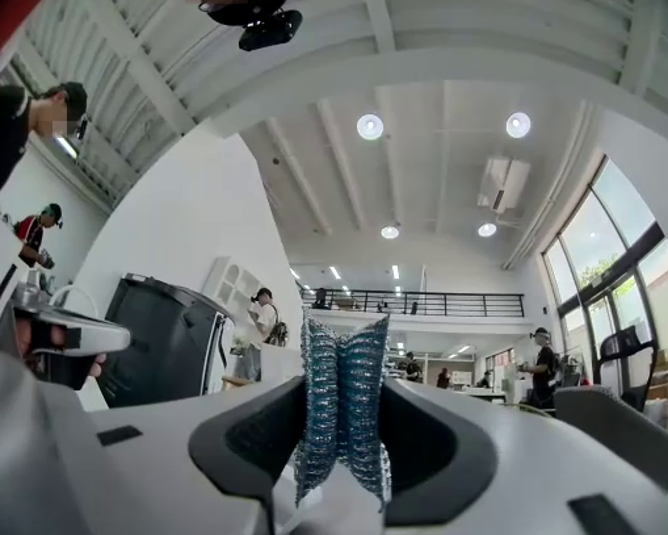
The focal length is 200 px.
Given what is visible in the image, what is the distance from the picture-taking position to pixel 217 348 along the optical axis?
3.406 ft

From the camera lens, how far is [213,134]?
1.43 meters

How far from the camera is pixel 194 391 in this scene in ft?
2.73

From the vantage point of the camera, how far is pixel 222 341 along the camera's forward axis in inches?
43.20

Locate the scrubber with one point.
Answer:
(343, 397)

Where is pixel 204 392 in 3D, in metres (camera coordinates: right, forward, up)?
(-0.744, 0.885, -0.681)

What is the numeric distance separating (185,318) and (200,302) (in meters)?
0.12

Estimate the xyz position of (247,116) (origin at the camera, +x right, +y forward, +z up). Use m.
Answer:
(-0.677, 1.291, 1.171)

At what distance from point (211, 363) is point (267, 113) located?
1717 mm

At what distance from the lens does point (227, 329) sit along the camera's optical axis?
115.9 centimetres

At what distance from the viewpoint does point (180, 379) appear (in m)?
0.77

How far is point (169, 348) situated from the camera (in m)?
0.75

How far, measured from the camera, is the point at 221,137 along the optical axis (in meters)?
1.49
